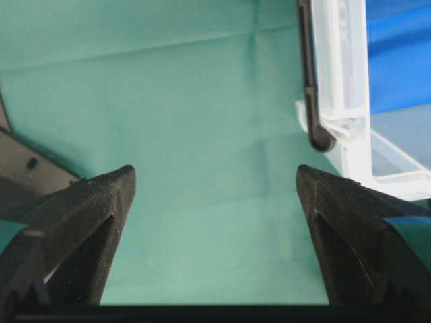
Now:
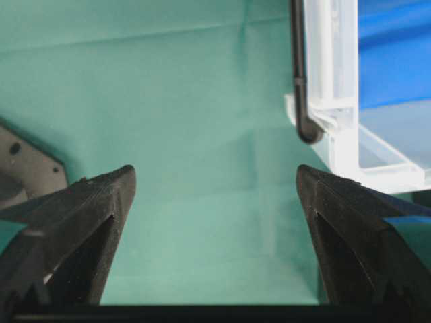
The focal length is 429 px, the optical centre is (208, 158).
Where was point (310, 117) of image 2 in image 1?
[322, 126]
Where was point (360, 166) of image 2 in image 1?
[374, 174]
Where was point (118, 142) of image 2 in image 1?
[132, 154]
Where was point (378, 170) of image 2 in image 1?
[392, 178]
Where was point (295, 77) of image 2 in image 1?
[305, 86]
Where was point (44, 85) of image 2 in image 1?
[58, 100]
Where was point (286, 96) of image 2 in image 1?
[297, 103]
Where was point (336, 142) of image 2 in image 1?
[348, 151]
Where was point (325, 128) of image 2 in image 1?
[337, 137]
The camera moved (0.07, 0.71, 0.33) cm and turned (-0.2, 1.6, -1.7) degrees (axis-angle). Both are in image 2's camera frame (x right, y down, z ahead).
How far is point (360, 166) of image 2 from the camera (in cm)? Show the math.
Same point in image 1: (374, 174)
Lens distortion: small
With the camera's turn undone = (374, 174) rotated by (0.2, -1.6, 1.7) degrees = (360, 177)
Parallax in y = 177 - 166 = 11 px
Pixels from centre = 177 - 158 = 19 px
Depth = (focal length * move down - pixels from centre * move ahead) / parallax = (429 * 0.71 - 19 * 0.33) / 11 = (304.59 - 6.27) / 11 = 298.32 / 11 = 27.1 cm
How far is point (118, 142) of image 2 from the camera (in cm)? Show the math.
Same point in image 1: (132, 154)
Lens distortion: small
With the camera's turn undone = (132, 154) rotated by (0.2, -1.6, 1.7) degrees = (120, 150)
Parallax in y = 150 - 142 = 8 px, too small to triangulate
Estimated depth ≈ 40.8 cm
